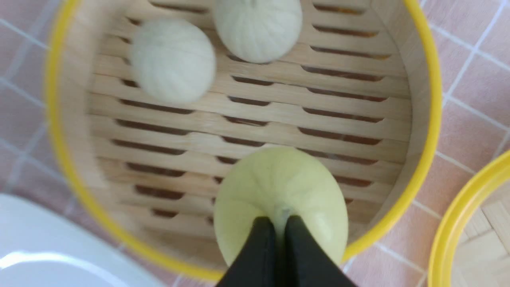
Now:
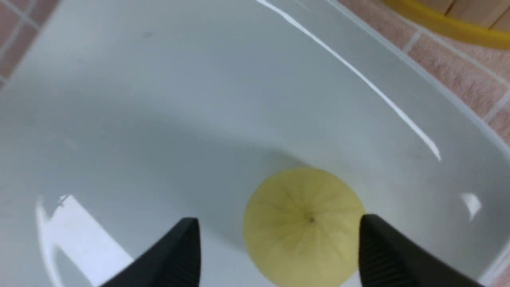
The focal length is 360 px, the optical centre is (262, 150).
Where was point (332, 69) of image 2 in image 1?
out of view
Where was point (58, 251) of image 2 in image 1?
out of view
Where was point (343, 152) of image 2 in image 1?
out of view
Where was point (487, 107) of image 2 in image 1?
out of view
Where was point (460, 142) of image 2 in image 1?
out of view
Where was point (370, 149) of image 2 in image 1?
out of view
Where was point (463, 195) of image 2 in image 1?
out of view
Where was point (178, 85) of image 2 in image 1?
out of view
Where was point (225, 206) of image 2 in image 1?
out of view
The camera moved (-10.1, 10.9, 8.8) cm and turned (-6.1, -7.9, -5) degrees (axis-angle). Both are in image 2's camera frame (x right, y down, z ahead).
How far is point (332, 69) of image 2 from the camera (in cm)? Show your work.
In image 1: out of view, so can't triangulate
Depth ≈ 17.8 cm
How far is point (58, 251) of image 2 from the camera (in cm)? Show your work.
In image 1: out of view, so can't triangulate
Depth ≈ 21.2 cm
